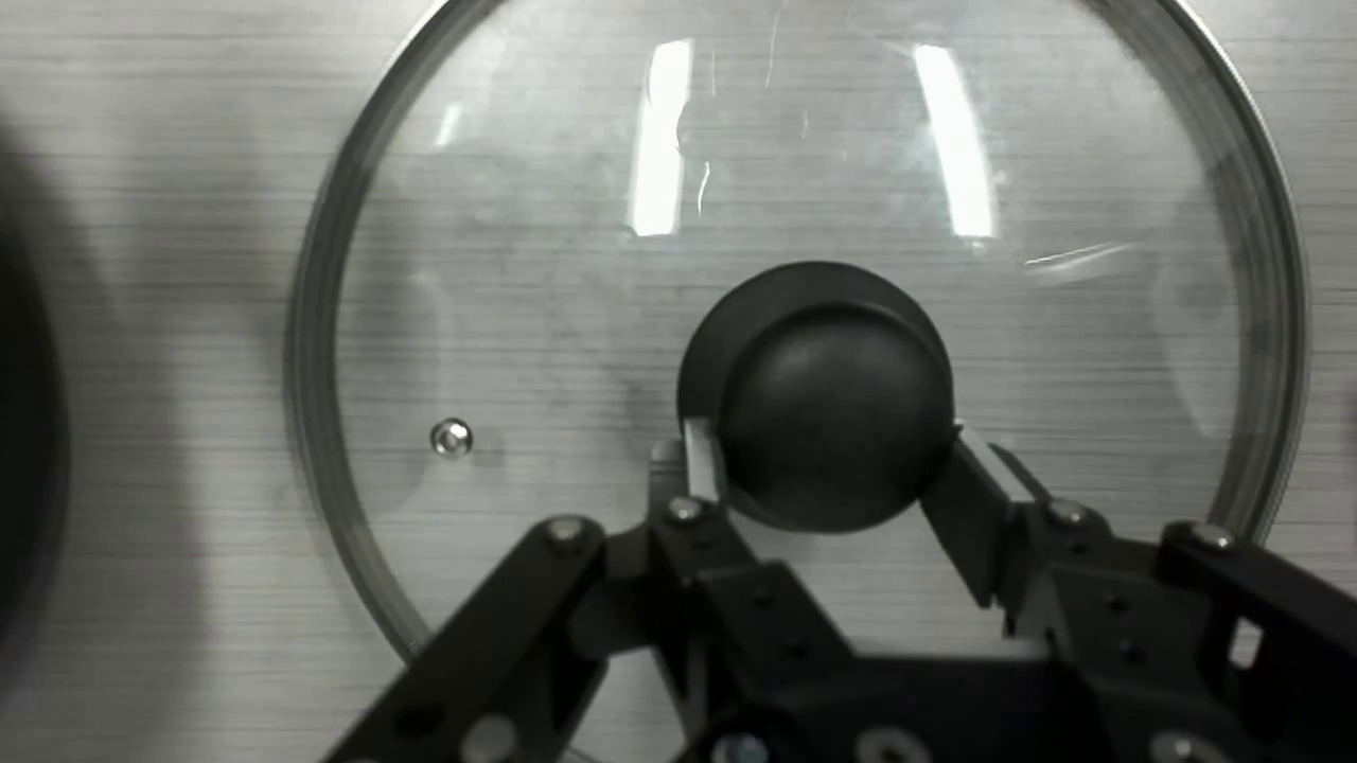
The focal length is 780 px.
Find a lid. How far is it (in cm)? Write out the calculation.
Location: (610, 152)
Opposite edges: (290, 348), (1290, 208)
Span in the image = √((1290 − 290)² + (348 − 208)²) = 1010 px
Real span ≈ 25.8 cm
Depth = focal length × real span / span in the image = 780 × 25.8 / 1010 = 19.9 cm
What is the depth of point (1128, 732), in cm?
7.5
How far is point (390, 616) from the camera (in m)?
0.21
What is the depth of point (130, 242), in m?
0.20
